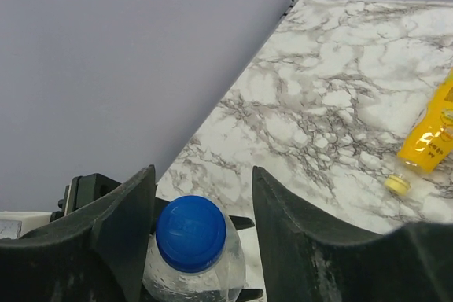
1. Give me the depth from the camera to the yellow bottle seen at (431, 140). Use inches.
about 16.6 in
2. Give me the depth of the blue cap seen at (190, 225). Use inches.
about 5.0 in
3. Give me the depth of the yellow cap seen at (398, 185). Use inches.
about 17.2 in
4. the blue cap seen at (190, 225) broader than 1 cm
yes
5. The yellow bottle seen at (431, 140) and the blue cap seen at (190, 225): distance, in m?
about 0.429 m
